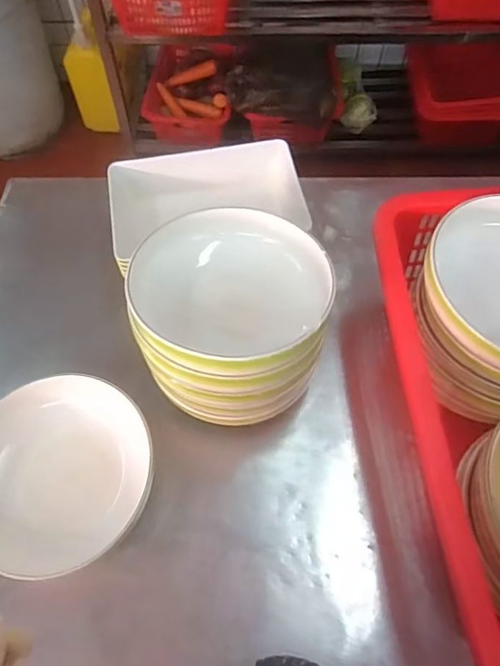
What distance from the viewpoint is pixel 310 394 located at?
2.604ft

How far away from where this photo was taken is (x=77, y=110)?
198.7 centimetres

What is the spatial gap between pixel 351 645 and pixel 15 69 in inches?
75.22

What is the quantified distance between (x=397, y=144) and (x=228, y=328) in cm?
171.5

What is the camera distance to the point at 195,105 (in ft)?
6.11

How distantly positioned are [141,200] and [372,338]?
439 mm

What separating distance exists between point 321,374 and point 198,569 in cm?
31.3

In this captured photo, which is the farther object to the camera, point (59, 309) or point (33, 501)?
point (59, 309)

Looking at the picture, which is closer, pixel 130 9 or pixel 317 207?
pixel 317 207

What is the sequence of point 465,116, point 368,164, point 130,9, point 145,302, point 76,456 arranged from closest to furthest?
point 145,302
point 76,456
point 130,9
point 465,116
point 368,164

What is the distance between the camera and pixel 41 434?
683mm

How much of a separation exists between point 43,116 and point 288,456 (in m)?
1.77

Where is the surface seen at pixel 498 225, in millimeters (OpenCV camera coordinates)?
(312, -136, 659)

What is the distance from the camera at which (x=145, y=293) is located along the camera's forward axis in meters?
0.61

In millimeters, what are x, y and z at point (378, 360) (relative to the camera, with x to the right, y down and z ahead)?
(197, 40, 815)

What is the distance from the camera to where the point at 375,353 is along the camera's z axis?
0.82 m

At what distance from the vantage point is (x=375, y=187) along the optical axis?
97.0 centimetres

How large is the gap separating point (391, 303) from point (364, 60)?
1.83 metres

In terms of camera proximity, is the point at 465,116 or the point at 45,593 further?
the point at 465,116

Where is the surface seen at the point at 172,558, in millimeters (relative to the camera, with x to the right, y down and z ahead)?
(-99, 284, 686)

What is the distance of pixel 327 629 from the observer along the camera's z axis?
66.0cm

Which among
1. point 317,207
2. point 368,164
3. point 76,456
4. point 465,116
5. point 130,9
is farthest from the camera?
point 368,164

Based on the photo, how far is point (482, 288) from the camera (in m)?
0.69
